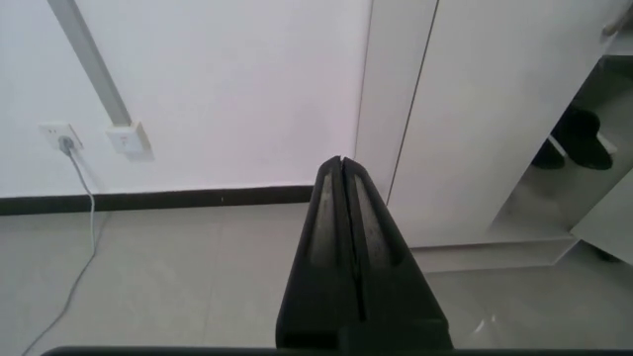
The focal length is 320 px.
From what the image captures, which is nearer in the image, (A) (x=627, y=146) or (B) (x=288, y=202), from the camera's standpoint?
(A) (x=627, y=146)

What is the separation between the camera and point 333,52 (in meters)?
0.584

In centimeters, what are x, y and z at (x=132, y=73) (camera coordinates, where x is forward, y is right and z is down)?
(58.1, -33.0, -19.3)

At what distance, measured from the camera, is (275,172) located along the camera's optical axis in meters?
0.762

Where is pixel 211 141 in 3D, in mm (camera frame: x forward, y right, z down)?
(688, -221, -83)

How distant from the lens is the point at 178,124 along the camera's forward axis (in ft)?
2.148

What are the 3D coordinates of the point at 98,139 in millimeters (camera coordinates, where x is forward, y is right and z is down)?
(665, -448, -84)

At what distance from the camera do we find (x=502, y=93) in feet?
1.295

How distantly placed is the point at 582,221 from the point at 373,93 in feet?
1.550

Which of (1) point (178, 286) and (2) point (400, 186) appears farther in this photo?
(1) point (178, 286)

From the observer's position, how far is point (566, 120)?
0.576 meters

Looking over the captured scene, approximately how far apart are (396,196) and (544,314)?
1.520 ft

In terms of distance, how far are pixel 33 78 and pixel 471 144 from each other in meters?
0.744

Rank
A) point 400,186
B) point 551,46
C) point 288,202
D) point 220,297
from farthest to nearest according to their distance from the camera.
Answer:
point 288,202, point 220,297, point 400,186, point 551,46

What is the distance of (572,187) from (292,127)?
1.891ft

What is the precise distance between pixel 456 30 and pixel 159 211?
2.451 feet

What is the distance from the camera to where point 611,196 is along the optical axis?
55.7 cm

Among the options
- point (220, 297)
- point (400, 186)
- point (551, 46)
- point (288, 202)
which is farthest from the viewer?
point (288, 202)

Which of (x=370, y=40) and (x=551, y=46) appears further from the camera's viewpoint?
(x=370, y=40)

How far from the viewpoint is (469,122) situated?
42.0cm

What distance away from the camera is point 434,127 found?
1.371 feet

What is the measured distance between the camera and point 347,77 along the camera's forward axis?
24.26 inches

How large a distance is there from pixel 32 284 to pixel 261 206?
0.509m
